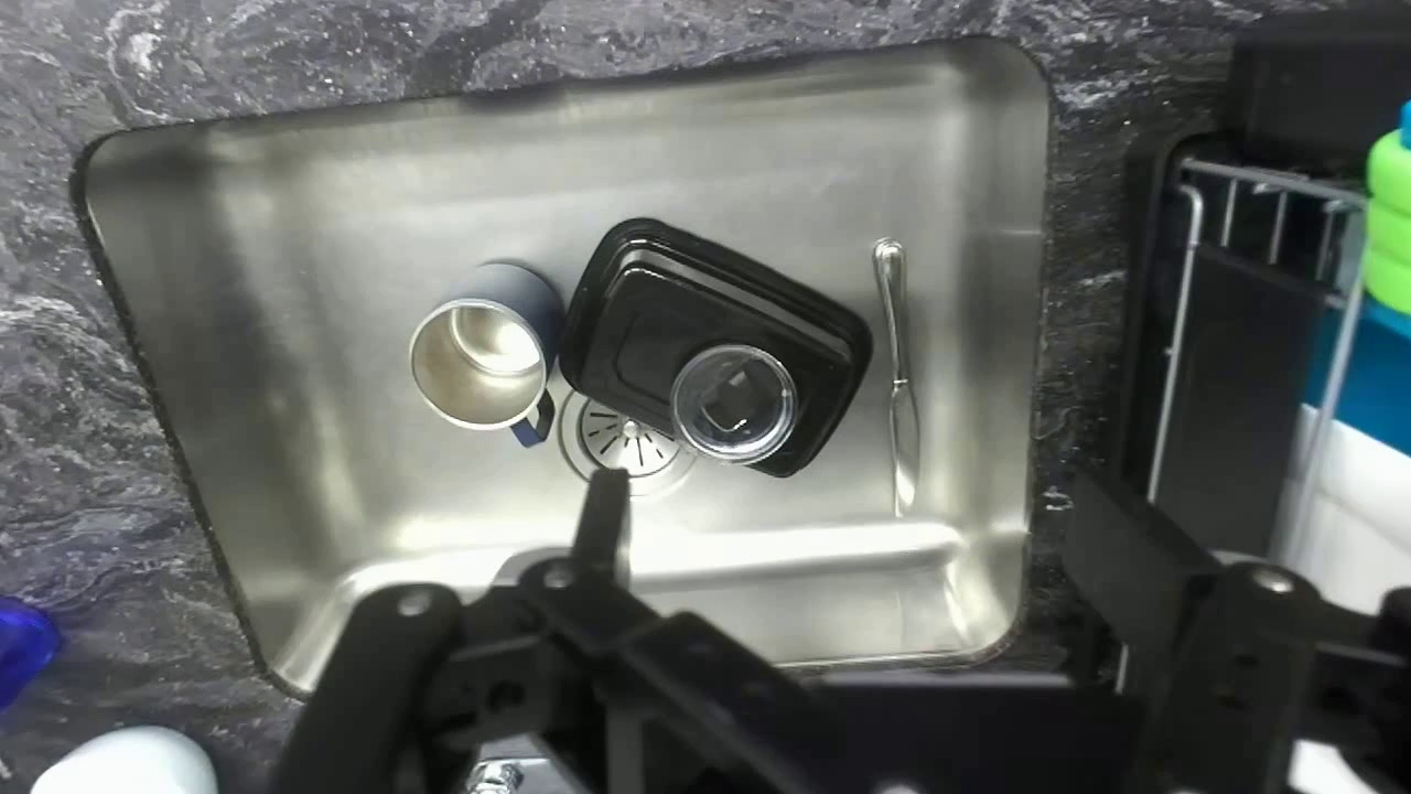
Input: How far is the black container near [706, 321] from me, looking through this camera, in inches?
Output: Approximately 21.8 in.
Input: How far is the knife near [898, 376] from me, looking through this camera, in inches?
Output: Approximately 24.4 in.
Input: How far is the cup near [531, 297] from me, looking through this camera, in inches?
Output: Approximately 21.5 in.
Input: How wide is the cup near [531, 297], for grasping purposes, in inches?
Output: That'd be about 3.8 in.
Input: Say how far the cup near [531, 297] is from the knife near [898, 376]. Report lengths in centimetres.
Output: 28.0 cm or so.
